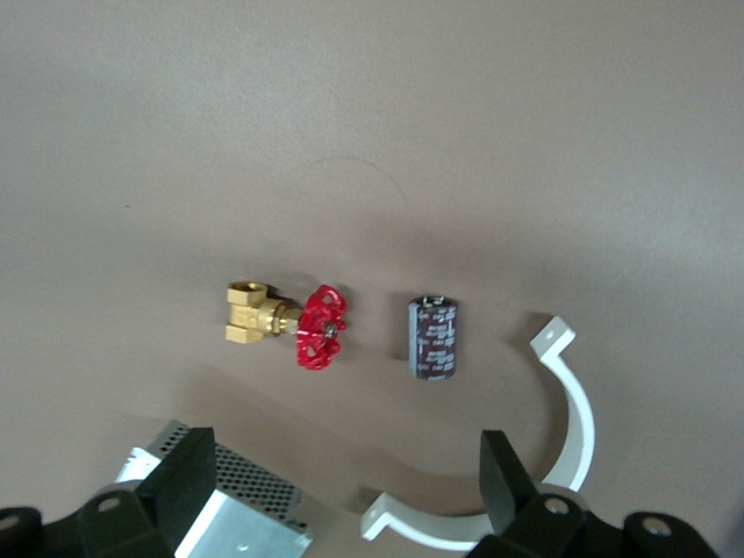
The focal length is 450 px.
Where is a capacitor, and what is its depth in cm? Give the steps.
Location: (433, 313)
Edge pixels: (433, 295), (433, 379)
Size in pixels = 379 − 295 = 84 px
Physical size ≈ 5.2 cm
Distance from the camera = focal length × physical size ÷ size in pixels = 450 × 5.2 ÷ 84 = 27.9 cm
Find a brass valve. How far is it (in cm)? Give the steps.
Location: (259, 316)
Edge pixels: (262, 337), (265, 285)
Size in pixels = √((265 − 262)² + (337 − 285)²) = 52 px
Physical size ≈ 3.3 cm
Distance from the camera = focal length × physical size ÷ size in pixels = 450 × 3.3 ÷ 52 = 28.6 cm
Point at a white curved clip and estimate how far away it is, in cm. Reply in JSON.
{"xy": [437, 531], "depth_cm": 31.5}
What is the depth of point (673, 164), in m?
0.268
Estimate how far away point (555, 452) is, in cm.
31.6
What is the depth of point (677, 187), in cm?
27.1
